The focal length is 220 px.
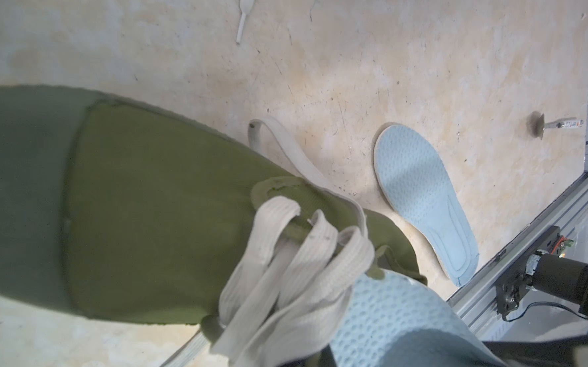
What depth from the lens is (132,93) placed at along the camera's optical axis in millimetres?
143

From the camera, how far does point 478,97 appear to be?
0.28 meters

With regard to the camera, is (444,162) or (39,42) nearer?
(39,42)

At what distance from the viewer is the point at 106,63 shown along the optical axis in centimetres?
13.8

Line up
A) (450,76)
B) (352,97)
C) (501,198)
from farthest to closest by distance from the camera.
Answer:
(501,198) > (450,76) > (352,97)

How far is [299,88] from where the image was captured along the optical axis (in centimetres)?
18.7

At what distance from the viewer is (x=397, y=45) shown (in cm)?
22.4

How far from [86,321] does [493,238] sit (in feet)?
1.58

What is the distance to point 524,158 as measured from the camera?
34.5 cm

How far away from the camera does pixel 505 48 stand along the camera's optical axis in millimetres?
295

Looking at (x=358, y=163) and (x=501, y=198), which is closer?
(x=358, y=163)

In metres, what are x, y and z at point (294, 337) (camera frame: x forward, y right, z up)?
(0.067, 0.000, -0.045)

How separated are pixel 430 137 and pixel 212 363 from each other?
299 millimetres

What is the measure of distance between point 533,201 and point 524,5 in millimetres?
279

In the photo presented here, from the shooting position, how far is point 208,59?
15.9cm

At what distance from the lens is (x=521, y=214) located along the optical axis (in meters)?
0.36

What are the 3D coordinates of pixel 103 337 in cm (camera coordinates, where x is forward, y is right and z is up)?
(14.4, -12.7, -9.6)

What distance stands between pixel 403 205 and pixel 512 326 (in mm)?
368

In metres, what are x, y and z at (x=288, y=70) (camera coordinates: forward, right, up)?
(0.182, -0.004, 0.083)

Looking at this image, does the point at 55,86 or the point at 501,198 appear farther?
the point at 501,198

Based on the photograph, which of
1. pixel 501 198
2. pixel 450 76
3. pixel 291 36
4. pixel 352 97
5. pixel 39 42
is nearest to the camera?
pixel 39 42

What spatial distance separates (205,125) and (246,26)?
7.7cm

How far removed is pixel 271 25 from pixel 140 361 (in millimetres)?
249
